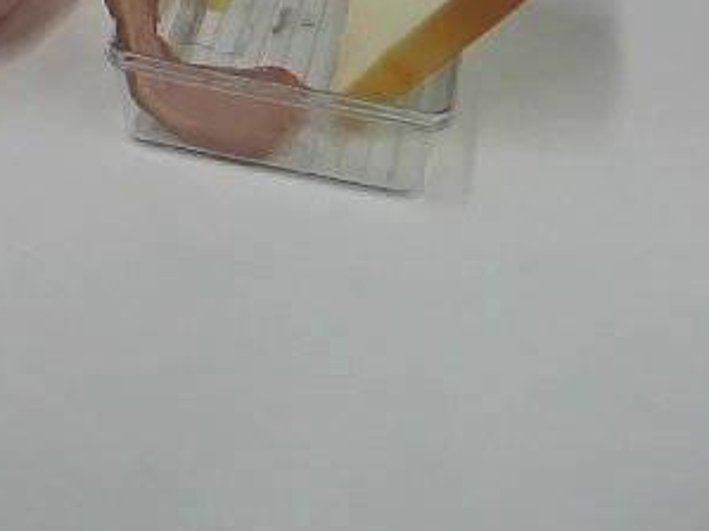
| the point at [475, 81]/the point at [162, 318] farther from lens | The point at [475, 81] |
| farthest of the point at [413, 271] and the point at [660, 36] | The point at [660, 36] |
| distance from camera to the point at [473, 368] | 17 in |
| direct distance the point at [162, 318]–the point at [423, 131] | 5 in |
| camera-to-point at [615, 221] distance | 19 in |
| measured depth of the point at [423, 131] | 18 in |
| 3D distance between the point at [615, 221] and the point at [475, 81] | 4 in |
